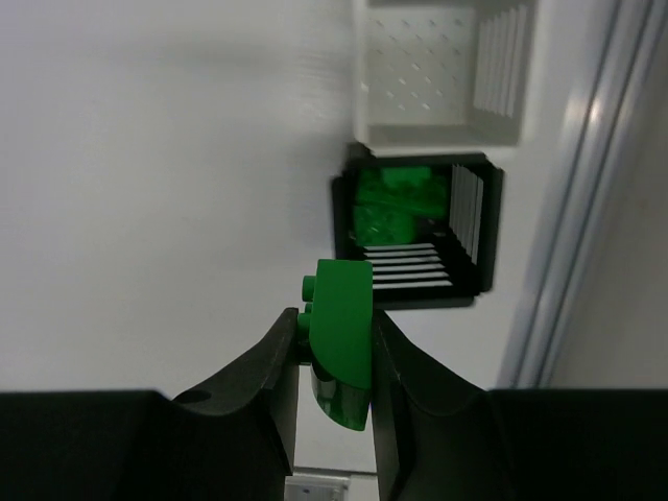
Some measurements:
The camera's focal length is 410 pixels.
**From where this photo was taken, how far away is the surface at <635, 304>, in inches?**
12.5 inches

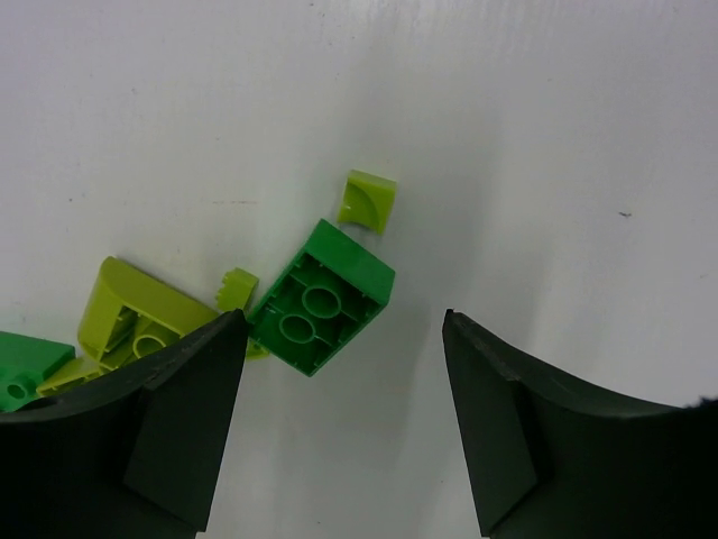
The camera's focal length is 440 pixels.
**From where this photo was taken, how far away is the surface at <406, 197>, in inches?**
5.9 inches

